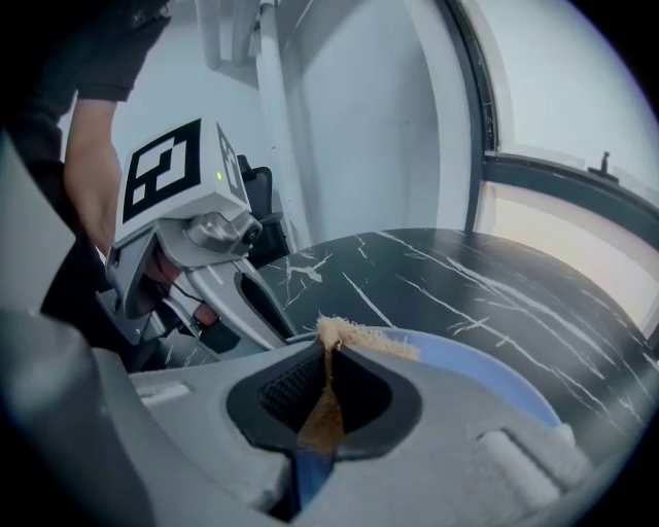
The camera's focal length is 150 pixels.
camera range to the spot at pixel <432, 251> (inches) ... 10
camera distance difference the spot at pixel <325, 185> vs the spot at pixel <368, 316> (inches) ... 26
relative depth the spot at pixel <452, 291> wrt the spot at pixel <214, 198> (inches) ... 4
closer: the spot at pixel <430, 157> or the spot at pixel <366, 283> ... spot at pixel <366, 283>
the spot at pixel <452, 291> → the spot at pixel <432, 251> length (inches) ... 5
